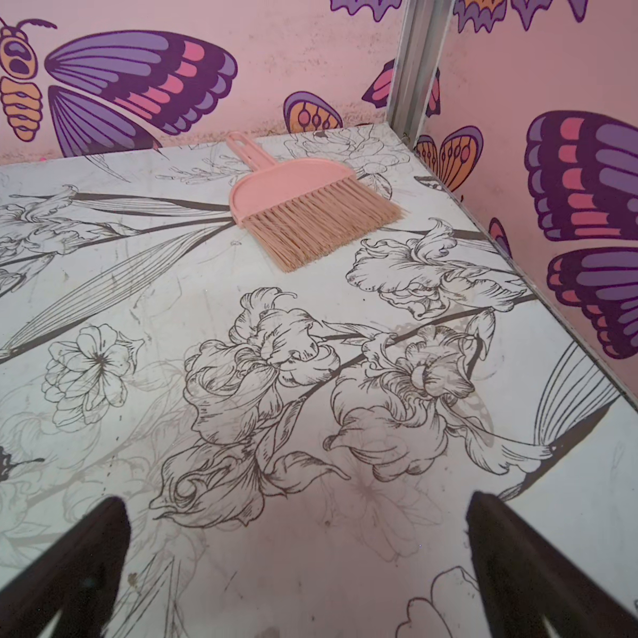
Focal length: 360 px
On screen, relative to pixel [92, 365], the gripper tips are lower.
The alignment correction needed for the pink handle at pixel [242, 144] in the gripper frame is 6.2 centimeters to the left and 6.7 centimeters up.
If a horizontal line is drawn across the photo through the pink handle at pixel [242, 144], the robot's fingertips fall below it.
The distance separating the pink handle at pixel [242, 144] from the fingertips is 35.4 centimeters.
